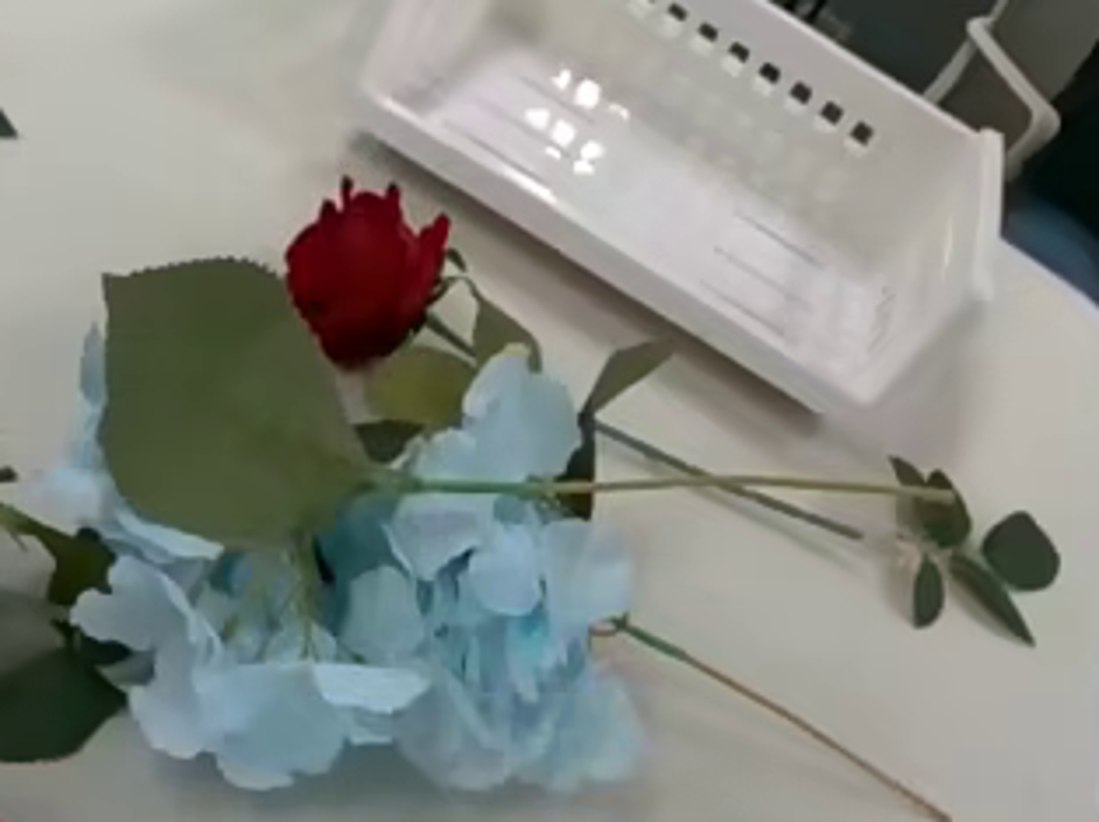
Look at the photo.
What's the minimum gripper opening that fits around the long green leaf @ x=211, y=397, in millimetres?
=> 67 mm, roughly.
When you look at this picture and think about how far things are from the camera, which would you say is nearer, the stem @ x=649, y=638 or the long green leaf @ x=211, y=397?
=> The closer one is the long green leaf.
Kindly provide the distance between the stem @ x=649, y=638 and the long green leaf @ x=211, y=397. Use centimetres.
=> Best guess: 25.4 cm.
